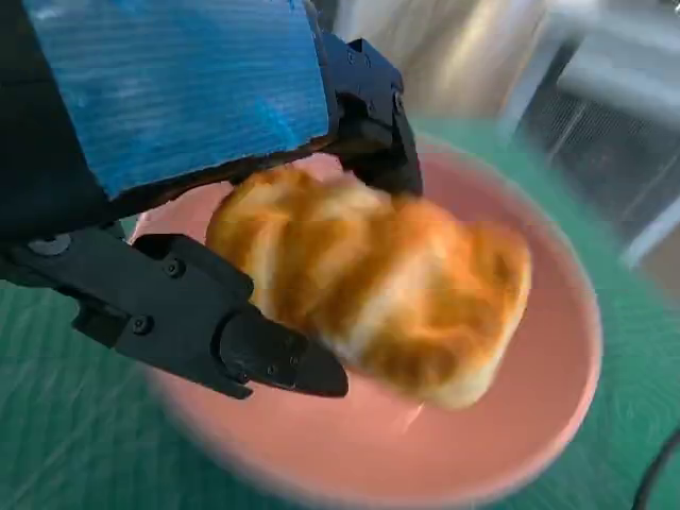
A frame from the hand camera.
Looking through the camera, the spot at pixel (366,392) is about 22.7 centimetres away.
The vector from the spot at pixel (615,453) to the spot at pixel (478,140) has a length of 32.3 centimetres.
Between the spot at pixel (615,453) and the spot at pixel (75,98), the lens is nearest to the spot at pixel (75,98).
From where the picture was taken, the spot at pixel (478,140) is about 45.5 centimetres away.
